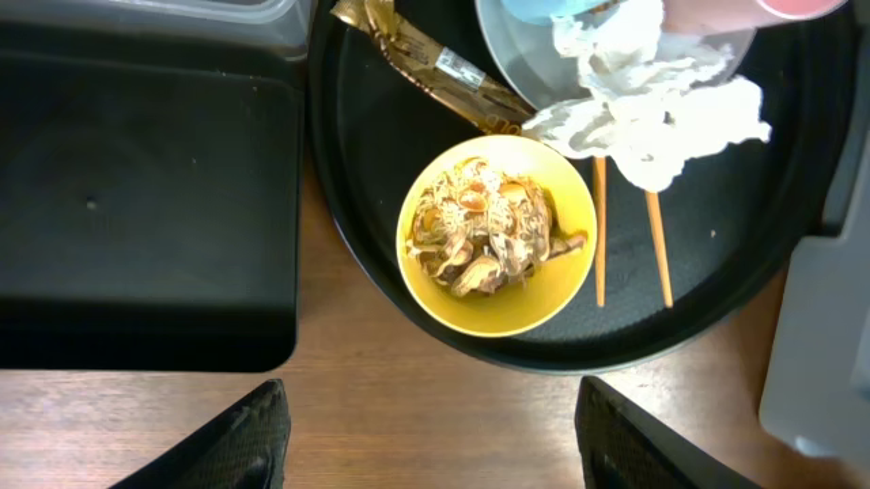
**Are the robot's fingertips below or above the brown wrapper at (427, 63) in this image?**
below

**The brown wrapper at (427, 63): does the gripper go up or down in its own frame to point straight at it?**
up

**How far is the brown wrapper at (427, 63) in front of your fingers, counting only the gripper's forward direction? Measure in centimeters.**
around 21.3 cm

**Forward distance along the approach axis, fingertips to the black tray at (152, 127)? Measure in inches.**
around 7.9 in

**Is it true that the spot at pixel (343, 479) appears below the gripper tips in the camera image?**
yes

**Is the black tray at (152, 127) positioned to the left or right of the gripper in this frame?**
left

